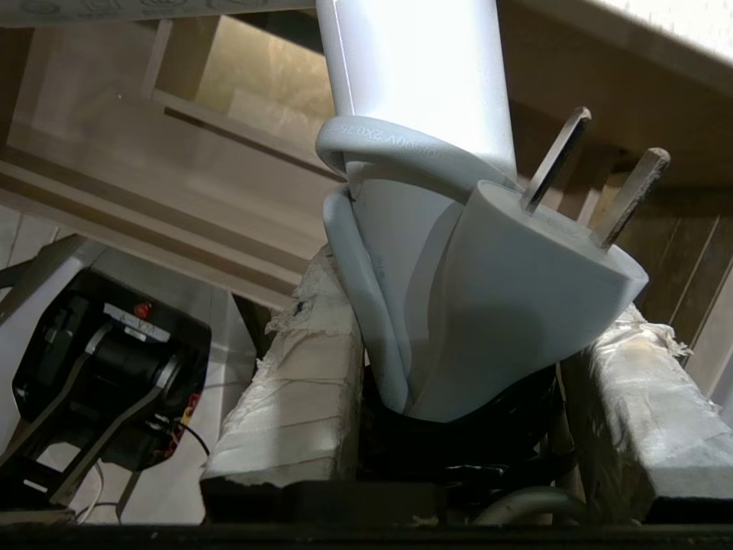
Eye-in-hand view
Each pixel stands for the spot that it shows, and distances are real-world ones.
[request] Can you measure pixel [268, 121] to pixel [237, 118]? A rough figure will do.
[reply] About 0.05 metres
[request] Can you measure pixel [79, 101] to pixel [209, 182]? A rough figure will do.
[reply] About 0.24 metres
[request] Can you measure pixel [247, 189] to pixel [608, 180]? A rough figure will do.
[reply] About 0.56 metres
